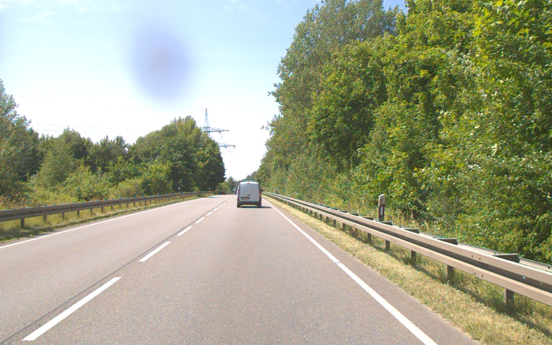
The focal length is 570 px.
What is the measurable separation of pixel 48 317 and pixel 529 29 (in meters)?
8.96

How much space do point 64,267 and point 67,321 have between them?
178 inches

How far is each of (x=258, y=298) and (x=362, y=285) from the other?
1899 mm

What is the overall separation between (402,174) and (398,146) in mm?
1186

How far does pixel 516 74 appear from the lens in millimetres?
8945

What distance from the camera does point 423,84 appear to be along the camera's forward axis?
2799 centimetres

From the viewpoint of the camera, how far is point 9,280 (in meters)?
9.12

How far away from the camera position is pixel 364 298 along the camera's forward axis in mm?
7821

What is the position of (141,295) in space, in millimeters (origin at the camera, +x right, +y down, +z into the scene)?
(-1868, 1626, 7882)

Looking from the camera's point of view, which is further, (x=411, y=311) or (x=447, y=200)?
(x=447, y=200)

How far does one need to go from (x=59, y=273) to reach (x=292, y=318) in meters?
5.06

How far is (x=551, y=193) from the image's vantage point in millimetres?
9759

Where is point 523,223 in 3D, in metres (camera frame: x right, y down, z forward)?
(4.47, 0.88, 10.46)

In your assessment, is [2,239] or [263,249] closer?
[263,249]

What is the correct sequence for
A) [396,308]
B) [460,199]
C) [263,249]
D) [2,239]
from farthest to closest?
[460,199] > [2,239] > [263,249] > [396,308]

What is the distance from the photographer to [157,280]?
9.22m

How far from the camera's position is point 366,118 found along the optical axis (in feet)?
138

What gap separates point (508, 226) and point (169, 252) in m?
7.17

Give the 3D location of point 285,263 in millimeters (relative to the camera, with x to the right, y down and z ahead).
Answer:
(184, 1700, 11283)

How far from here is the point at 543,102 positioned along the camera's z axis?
863 cm

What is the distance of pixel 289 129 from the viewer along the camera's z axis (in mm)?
57272

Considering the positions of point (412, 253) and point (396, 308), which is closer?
point (396, 308)

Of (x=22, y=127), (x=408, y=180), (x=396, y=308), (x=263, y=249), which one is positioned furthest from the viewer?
(x=22, y=127)
